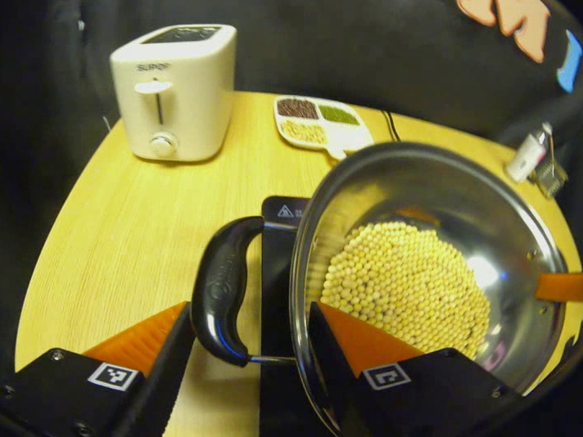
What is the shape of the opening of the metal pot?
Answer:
The opening of the metal pot is round.
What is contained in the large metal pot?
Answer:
Many small yellow beans
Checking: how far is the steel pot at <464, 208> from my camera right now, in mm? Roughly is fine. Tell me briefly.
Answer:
218 mm or so.
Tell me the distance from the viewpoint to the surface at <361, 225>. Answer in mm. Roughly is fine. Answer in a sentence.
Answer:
It's roughly 216 mm from the lens.
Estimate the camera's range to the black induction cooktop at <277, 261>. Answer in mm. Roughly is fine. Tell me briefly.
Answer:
Around 195 mm.
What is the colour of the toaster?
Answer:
White or cream
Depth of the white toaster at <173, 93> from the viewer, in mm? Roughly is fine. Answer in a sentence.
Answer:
The depth is 201 mm.
